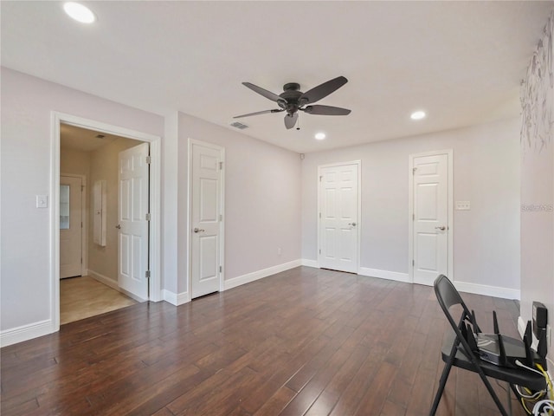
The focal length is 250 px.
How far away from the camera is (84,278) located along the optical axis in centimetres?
468

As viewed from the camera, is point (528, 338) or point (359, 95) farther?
point (359, 95)

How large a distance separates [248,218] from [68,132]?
3.03m

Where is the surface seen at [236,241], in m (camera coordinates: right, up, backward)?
(-0.66, -0.55, -4.19)

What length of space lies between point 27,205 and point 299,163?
4.42m

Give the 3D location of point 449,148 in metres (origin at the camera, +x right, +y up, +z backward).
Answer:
(2.72, 0.93, -4.01)

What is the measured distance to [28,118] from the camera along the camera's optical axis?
7.89 feet

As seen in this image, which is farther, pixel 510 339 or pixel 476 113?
pixel 476 113

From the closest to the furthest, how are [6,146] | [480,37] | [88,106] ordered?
[480,37], [6,146], [88,106]

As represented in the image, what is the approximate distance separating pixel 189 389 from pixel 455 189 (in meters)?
4.32

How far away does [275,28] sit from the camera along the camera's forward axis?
1.79m

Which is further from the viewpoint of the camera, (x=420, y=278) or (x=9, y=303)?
(x=420, y=278)

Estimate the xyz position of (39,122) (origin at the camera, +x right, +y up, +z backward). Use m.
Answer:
(-2.31, 0.83, -2.47)

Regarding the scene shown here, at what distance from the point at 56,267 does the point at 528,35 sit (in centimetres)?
452

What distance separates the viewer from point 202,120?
3631mm

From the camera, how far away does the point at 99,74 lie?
94.1 inches

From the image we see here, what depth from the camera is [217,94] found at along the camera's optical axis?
9.27 ft

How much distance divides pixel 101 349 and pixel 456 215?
15.7 ft

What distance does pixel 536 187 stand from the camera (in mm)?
1994

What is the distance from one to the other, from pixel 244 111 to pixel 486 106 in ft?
9.71

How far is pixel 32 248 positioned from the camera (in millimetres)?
2439

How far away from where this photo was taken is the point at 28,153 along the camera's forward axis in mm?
2408

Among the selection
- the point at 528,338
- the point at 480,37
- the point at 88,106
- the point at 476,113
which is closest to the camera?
the point at 528,338
